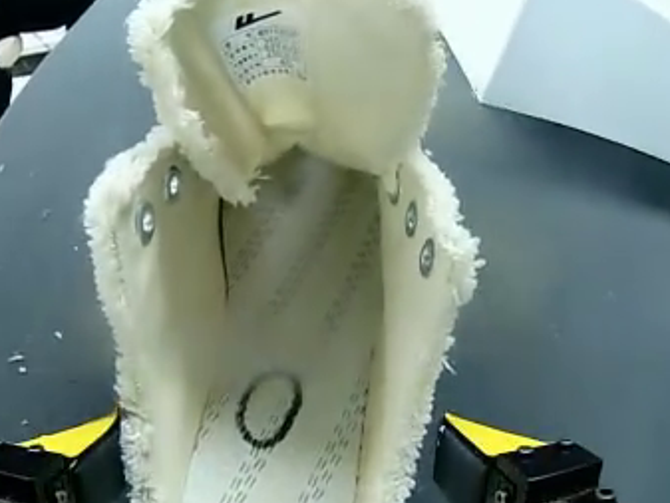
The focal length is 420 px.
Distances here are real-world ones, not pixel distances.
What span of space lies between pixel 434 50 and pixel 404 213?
1.94 inches

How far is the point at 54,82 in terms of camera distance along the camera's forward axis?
260 millimetres

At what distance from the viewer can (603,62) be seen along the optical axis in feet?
0.868

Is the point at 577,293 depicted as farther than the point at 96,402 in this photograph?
Yes

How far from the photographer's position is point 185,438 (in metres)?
0.124

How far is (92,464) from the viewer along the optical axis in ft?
0.259

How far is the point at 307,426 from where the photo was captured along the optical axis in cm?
14.8

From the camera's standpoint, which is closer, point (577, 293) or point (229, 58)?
point (229, 58)

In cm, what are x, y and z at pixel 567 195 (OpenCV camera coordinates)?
(17.0, -4.2, 27.1)

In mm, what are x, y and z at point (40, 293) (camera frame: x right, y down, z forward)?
(-142, 19, 167)

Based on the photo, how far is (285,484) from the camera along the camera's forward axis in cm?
13.4

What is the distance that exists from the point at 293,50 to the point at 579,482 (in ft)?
0.442

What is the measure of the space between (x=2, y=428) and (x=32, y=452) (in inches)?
4.08

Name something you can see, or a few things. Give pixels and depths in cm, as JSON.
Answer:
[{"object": "shoe", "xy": [275, 400], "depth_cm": 15.2}]

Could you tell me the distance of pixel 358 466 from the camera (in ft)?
0.463

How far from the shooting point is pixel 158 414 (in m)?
0.099

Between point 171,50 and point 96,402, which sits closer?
point 171,50

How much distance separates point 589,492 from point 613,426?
0.513 feet
